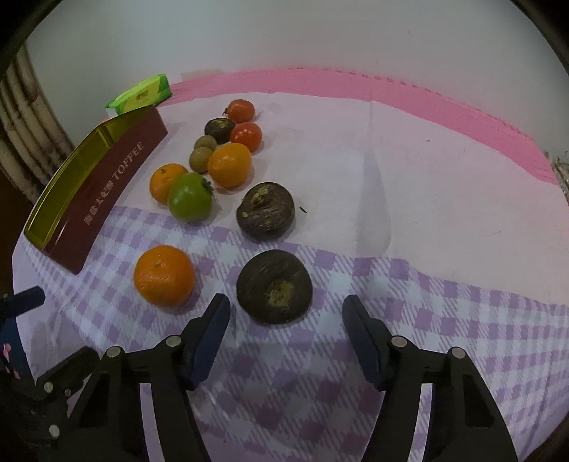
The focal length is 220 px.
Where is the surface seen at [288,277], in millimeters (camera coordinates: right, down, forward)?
(2, 18, 108)

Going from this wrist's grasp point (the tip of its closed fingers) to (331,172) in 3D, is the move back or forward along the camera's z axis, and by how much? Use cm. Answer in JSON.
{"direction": "forward", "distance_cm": 4.7}

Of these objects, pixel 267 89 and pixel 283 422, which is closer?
pixel 283 422

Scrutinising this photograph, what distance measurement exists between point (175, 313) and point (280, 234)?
0.088 m

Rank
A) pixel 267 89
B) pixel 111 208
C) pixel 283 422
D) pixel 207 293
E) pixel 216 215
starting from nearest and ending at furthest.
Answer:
pixel 283 422
pixel 207 293
pixel 216 215
pixel 111 208
pixel 267 89

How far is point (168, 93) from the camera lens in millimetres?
345

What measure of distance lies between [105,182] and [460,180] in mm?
372

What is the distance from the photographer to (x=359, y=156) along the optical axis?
0.185 metres

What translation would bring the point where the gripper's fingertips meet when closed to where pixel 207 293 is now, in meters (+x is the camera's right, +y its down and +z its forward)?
(-0.051, -0.003, 0.003)

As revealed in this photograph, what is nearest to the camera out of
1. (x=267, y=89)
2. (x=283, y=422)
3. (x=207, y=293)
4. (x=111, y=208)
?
(x=283, y=422)

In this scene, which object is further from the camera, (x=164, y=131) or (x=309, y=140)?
(x=164, y=131)

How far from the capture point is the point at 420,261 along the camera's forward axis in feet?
0.421

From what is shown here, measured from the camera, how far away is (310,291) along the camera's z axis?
0.113 metres

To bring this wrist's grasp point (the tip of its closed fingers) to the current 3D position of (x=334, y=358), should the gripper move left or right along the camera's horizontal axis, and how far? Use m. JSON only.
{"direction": "right", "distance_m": 0.026}

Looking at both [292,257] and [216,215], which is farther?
[216,215]

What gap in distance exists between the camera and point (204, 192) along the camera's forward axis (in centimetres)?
14.5

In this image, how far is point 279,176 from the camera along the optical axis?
0.586 feet

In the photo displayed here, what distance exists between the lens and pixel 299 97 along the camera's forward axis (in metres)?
0.265

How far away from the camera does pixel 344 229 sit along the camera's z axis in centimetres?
14.7

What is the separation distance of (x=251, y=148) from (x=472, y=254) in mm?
215

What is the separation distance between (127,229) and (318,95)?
29.6 cm

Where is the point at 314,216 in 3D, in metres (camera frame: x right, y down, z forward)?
(0.021, -0.017, 0.155)

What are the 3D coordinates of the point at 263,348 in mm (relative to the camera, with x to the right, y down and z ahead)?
(-12, 60, 112)

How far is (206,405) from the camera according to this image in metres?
0.095

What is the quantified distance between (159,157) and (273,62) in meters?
0.324

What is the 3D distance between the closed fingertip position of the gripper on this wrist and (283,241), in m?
0.040

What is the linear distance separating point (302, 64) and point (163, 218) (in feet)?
1.319
